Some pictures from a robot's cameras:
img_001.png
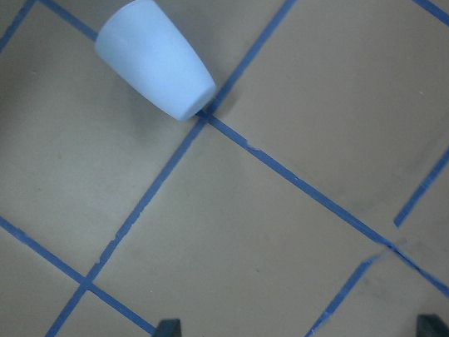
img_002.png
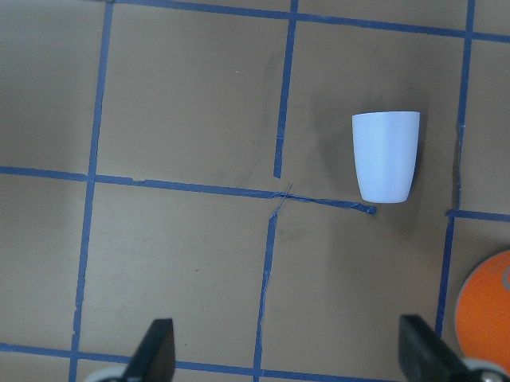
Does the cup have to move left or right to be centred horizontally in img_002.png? left
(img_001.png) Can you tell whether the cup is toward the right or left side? left
